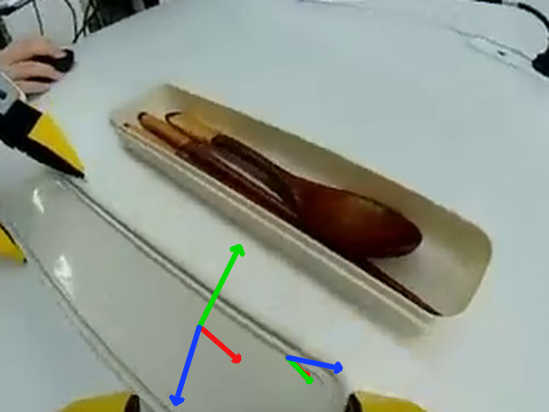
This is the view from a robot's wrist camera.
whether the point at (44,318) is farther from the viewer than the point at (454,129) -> Nope.
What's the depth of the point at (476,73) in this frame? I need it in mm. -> 277
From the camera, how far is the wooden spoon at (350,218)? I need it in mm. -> 160
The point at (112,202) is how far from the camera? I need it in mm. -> 201
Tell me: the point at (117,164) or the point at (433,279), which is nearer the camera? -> point at (433,279)
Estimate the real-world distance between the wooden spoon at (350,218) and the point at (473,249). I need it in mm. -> 56
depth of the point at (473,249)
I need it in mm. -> 134
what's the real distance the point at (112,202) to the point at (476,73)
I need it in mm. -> 310
